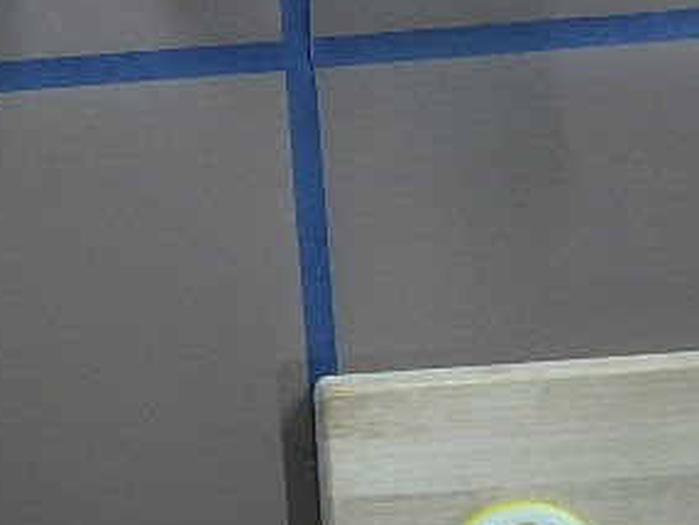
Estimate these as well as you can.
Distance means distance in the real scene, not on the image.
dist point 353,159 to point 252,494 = 116 millimeters
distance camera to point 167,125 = 368 millimeters
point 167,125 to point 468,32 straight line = 104 millimeters
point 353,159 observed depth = 377 millimeters
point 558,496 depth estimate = 379 millimeters
